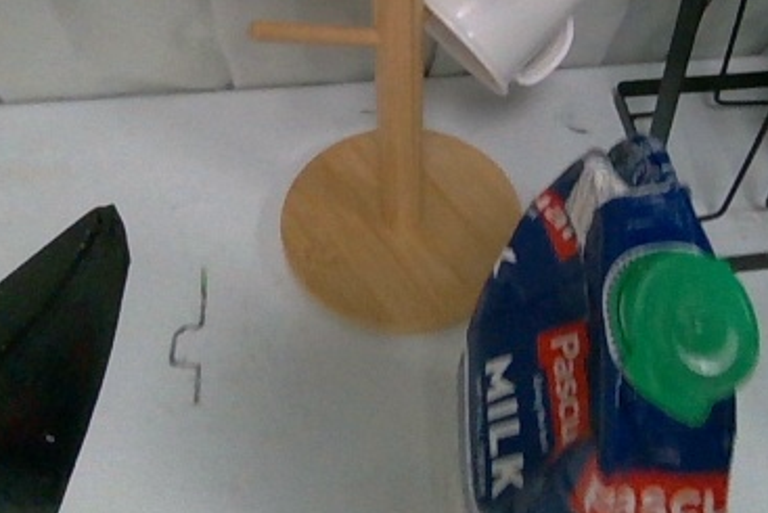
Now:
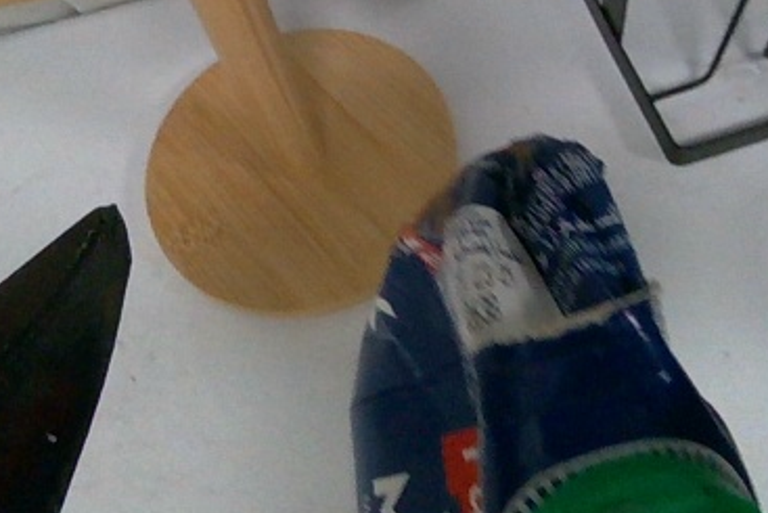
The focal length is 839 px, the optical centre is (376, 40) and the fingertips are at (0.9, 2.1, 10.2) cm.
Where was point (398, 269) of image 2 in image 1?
[525, 228]
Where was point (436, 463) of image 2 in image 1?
[532, 350]
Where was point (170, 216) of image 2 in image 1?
[298, 242]
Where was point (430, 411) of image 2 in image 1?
[531, 321]
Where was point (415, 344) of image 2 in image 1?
[526, 279]
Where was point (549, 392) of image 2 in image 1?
[633, 219]
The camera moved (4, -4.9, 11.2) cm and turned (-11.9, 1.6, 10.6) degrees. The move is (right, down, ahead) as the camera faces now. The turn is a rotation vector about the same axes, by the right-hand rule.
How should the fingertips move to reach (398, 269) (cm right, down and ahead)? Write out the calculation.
Match in image 1: (525, 228)
Lens distortion: small
Without the rotation = (525, 228) rotated by (11.9, -1.6, -10.6) degrees = (513, 24)
Parallax in y = 24 - 269 = -245 px
Pixels from centre = 24 - 40 = -16 px
Depth = (focal length × move down - pixels from centre × move ahead) / parallax = (839 × (-4.9) - (-16) × 11.2) / (-245) = (-4111.1 - (-179.2)) / (-245) = -3931.9 / (-245) = 16.0 cm
Right of the camera = (x - centre x) × depth / focal length = (398 - 376) × 16.0 / 839 = 0.4 cm
Down from the camera = (y - centre y) × depth / focal length = (269 - 40) × 16.0 / 839 = 4.4 cm
From the fingertips = (right, down, depth) - fingertips = (0.4, 4.4, 16.0) - (0.9, 2.1, 10.2) = (-0.5, 2.3, 5.8) cm
Would closing now pinch that exact spot? no
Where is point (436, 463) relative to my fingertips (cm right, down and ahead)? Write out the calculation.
Match in image 1: (532, 350)
Lens distortion: small
Without the rotation = (532, 350) rotated by (11.9, -1.6, -10.6) degrees = (537, 134)
Parallax in y = 134 - 463 = -329 px
Pixels from centre = 134 - 40 = 94 px
Depth = (focal length × move down - pixels from centre × move ahead) / parallax = (839 × (-4.9) - 94 × 11.2) / (-329) = (-4111.1 - 1052.8) / (-329) = -5163.9 / (-329) = 15.7 cm
Right of the camera = (x - centre x) × depth / focal length = (436 - 376) × 15.7 / 839 = 1.1 cm
Down from the camera = (y - centre y) × depth / focal length = (463 - 40) × 15.7 / 839 = 7.9 cm
From the fingertips = (right, down, depth) - fingertips = (1.1, 7.9, 15.7) - (0.9, 2.1, 10.2) = (0.2, 5.8, 5.5) cm
Would closing now pinch that exact spot? no
